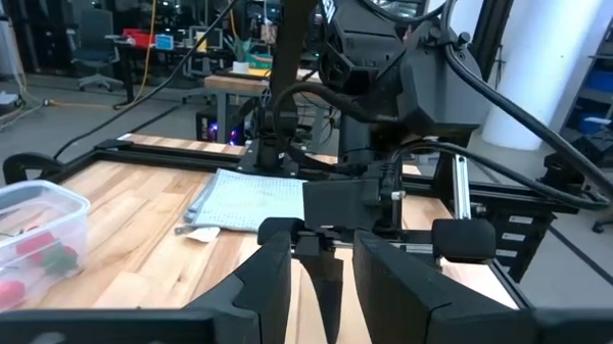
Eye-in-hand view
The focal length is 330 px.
[request] The red cherry at (5, 294) — how far ahead of the fingertips along the approach axis?
(1) 42.5 centimeters (2) 27.4 centimeters (3) 17.6 centimeters
[reply] 3
[request] Could you tell me how far to the left or right the red cherry at (5, 294) is from the fingers?
(1) left by 29.7 centimeters (2) right by 29.7 centimeters
[reply] 1
